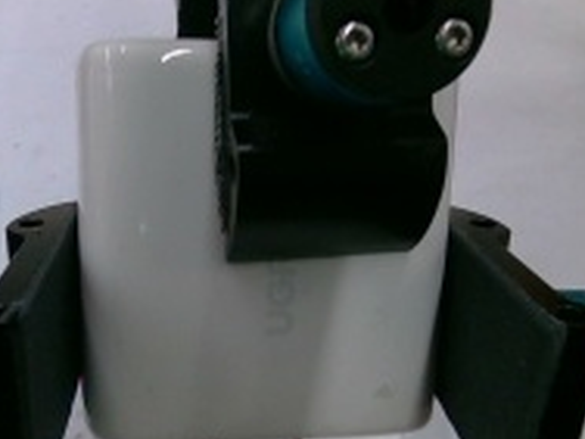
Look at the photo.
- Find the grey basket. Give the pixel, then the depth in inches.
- I can't see the grey basket here.
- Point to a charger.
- (154,297)
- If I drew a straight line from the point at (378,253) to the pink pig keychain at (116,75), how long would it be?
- The camera can't see the pink pig keychain from here.
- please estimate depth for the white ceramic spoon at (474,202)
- The camera can't see the white ceramic spoon from here.
